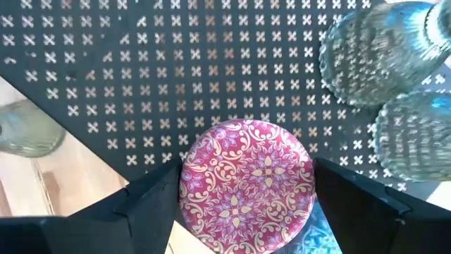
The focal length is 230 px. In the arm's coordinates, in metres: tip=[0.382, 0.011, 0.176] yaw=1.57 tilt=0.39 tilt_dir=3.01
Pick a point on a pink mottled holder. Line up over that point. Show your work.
Pink mottled holder: pixel (246, 185)
Going straight down, the gripper lands at: (251, 167)
Error right in the image ≈ -0.004 m
Error up in the image ≈ -0.006 m
Image right, in the arm's axes = (cos(yaw), sin(yaw)) = (cos(1.57), sin(1.57)) = (0.001, 1.000)
Image up, in the arm's axes = (-sin(yaw), cos(yaw)) = (-1.000, 0.001)
Move = error right · image right + error up · image up = -0.004 · (0.001, 1.000) + (-0.006) · (-1.000, 0.001) = (0.006, -0.004) m
New position = tip + move = (0.382, 0.011) + (0.006, -0.004) = (0.388, 0.007) m
Distance to move = √(0.006² + (-0.004)²) = 0.007 m
Lined up before the move (within 0.02 m)? 0.007 < 0.02, so yes
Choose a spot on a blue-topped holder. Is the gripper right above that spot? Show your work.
Blue-topped holder: pixel (320, 229)
Going straight down, the gripper lands at: (251, 167)
Error right in the image ≈ 0.038 m
Error up in the image ≈ -0.035 m
Image right, in the arm's axes = (cos(yaw), sin(yaw)) = (cos(1.57), sin(1.57)) = (0.001, 1.000)
Image up, in the arm's axes = (-sin(yaw), cos(yaw)) = (-1.000, 0.001)
Move = error right · image right + error up · image up = 0.038 · (0.001, 1.000) + (-0.035) · (-1.000, 0.001) = (0.035, 0.038) m
New position = tip + move = (0.382, 0.011) + (0.035, 0.038) = (0.417, 0.049) m
Distance to move = √(0.035² + 0.038²) = 0.052 m
Lined up (within 0.02 m)? 0.052 ≥ 0.02, so no
